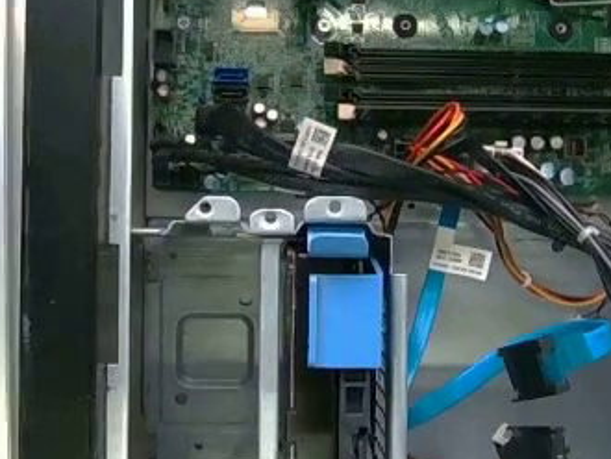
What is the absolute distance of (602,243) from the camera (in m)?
0.283

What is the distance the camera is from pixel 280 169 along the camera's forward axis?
0.931 feet

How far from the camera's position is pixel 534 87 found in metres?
0.343

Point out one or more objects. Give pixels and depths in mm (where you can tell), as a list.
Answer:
- disk (349,317): 206 mm
- blue cable (560,352)

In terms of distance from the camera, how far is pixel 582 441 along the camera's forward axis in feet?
1.202

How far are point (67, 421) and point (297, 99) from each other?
7.97 inches

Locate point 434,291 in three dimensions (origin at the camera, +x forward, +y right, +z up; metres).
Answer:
(0.308, 0.053, -0.026)

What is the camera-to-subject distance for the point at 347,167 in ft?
0.905

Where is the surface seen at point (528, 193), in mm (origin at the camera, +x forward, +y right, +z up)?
(294, 89, 14)

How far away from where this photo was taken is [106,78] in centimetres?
19.2

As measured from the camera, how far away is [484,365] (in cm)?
25.4

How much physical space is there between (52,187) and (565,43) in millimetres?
262

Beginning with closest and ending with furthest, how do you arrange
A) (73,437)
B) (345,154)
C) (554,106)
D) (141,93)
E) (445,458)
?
(73,437)
(345,154)
(141,93)
(554,106)
(445,458)

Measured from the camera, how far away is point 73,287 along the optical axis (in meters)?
0.187

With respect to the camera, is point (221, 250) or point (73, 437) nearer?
point (73, 437)

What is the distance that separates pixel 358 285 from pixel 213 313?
16.5cm

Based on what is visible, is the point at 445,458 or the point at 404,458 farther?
the point at 445,458

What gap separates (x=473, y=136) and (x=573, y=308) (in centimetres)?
10.0
